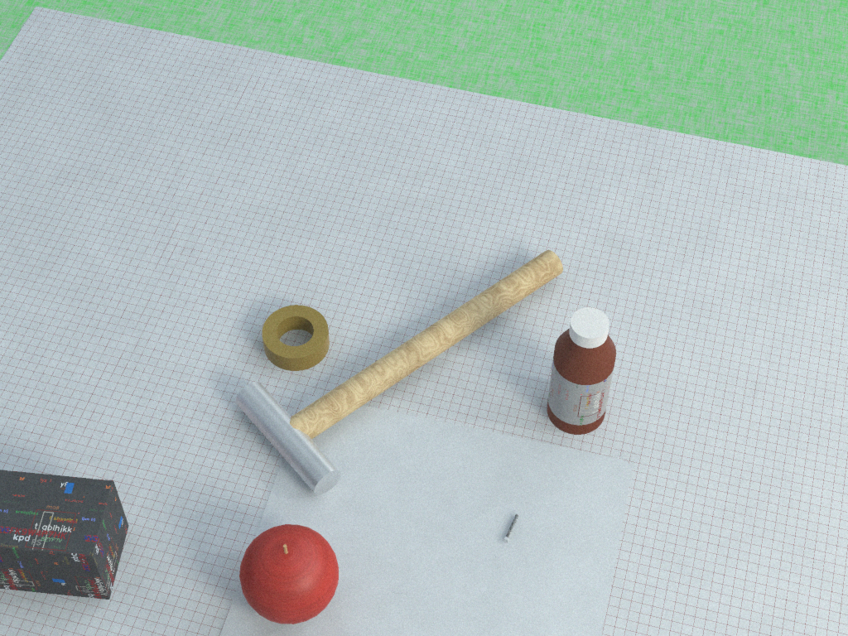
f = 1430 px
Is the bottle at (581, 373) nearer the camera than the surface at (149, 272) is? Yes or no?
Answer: Yes.
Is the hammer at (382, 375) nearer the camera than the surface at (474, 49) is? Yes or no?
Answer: Yes.
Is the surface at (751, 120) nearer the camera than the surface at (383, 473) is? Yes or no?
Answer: No.
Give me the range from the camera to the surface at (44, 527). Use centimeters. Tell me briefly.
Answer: Around 105.9 centimeters.
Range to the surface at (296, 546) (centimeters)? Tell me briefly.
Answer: I'd estimate 105.4 centimeters.
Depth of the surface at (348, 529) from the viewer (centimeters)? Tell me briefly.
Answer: Maybe 113.8 centimeters.
